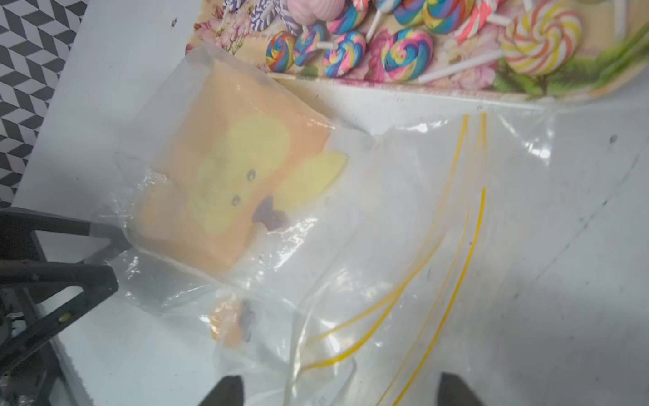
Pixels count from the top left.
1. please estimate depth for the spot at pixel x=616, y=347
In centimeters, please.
9.6 centimetres.
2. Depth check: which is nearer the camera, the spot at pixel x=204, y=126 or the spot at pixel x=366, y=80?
The spot at pixel x=366, y=80.
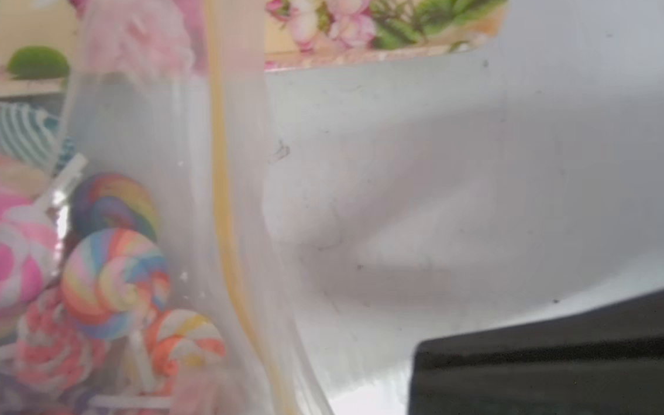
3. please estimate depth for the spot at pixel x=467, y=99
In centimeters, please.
17.6 centimetres.
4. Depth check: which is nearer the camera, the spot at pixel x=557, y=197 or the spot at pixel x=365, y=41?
The spot at pixel x=365, y=41.
